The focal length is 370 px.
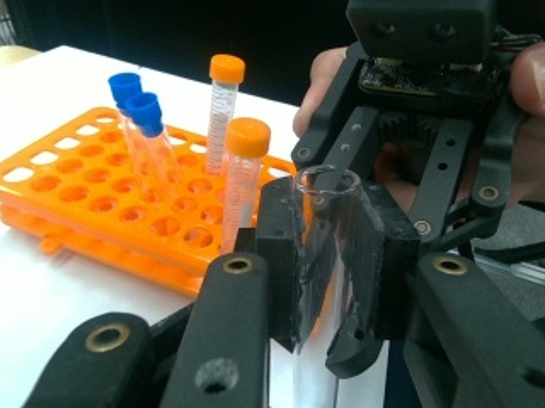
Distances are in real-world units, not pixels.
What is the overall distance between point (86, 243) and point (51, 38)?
1.310 meters

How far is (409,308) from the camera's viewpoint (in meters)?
0.078

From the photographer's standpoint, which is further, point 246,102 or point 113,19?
point 113,19

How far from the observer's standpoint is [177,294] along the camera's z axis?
0.248 metres

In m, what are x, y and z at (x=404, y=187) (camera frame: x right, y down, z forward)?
(0.065, -0.008, 0.181)

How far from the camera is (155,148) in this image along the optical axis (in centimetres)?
20.8

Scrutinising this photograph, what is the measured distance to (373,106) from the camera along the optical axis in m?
0.144

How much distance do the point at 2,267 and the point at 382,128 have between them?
258 mm

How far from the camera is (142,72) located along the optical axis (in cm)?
49.2

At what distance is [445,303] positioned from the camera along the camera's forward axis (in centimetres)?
6.2

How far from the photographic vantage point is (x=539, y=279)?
1.205 meters

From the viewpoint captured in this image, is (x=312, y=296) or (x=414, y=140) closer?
(x=312, y=296)

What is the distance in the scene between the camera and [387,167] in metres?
0.186

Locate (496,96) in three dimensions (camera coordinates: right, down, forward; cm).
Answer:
(7.6, -3.7, 12.3)

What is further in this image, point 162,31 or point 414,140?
point 162,31

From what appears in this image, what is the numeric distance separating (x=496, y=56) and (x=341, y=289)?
0.103 meters

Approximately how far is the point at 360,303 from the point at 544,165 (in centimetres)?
14.9
